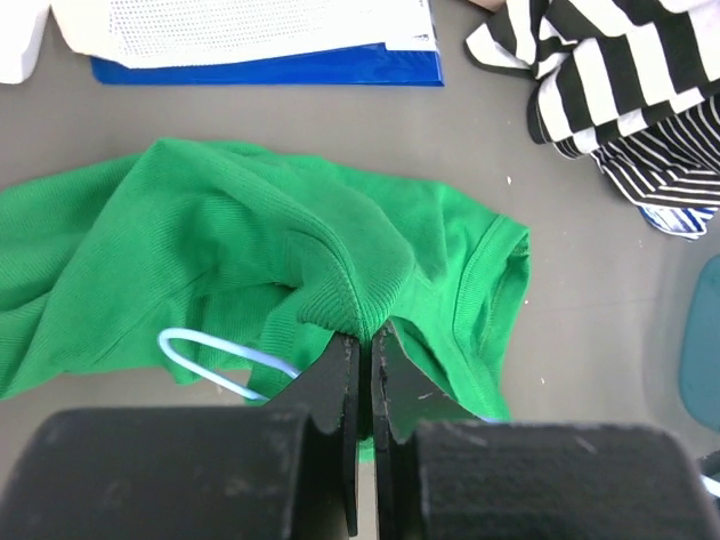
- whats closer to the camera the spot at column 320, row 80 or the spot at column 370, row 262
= spot at column 370, row 262
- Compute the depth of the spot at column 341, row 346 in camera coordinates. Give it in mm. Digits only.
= 115
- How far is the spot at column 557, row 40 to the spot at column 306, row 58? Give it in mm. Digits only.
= 202
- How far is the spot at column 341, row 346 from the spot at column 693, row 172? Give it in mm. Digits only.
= 438
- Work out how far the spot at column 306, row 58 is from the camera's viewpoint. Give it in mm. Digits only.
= 308
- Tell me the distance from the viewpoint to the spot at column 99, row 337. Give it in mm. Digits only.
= 214
